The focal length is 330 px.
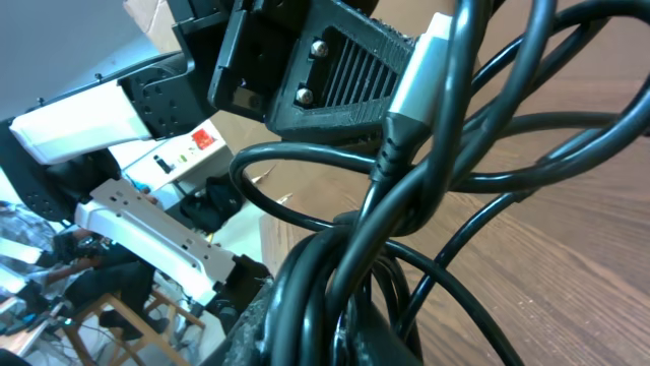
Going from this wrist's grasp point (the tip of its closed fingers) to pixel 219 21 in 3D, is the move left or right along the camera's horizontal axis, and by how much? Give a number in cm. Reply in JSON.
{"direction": "left", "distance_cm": 7.0}

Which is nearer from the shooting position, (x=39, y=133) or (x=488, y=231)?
(x=39, y=133)

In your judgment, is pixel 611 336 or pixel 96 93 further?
pixel 611 336

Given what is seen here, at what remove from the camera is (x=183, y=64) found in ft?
0.807

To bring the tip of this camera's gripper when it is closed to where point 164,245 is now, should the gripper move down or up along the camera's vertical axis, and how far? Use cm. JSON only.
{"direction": "down", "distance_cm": 4.3}

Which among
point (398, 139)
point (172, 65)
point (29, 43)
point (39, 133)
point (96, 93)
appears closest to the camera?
point (398, 139)

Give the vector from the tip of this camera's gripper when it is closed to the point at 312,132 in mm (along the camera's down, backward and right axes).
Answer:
(-56, -48, -4)

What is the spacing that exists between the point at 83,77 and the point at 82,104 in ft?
9.663

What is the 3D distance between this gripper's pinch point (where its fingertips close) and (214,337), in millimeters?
2009

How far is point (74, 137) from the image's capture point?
1.072 ft

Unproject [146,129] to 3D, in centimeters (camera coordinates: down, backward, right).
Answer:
(-4.5, -28.3, -15.2)

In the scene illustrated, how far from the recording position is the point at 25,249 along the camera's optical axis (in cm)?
119.7

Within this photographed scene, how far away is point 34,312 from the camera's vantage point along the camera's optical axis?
125.7 centimetres

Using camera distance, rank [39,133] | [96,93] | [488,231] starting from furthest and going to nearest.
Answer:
1. [488,231]
2. [39,133]
3. [96,93]

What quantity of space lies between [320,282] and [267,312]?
0.014 m

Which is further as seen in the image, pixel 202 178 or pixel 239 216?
pixel 202 178

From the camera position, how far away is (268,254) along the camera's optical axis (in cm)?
75.9

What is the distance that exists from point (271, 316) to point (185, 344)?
2113 mm

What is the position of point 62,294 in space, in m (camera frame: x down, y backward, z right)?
(0.471, -1.361, -1.083)

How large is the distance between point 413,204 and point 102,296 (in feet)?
5.745

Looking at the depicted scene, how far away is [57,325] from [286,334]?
165.1cm

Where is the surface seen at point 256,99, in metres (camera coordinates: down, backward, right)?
(-0.040, -0.162, -0.032)

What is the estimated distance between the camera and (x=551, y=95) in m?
0.700

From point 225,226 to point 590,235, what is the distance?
269.3cm

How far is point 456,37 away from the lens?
7.6 cm

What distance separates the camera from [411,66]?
0.098 meters

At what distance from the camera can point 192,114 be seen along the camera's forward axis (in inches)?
9.93
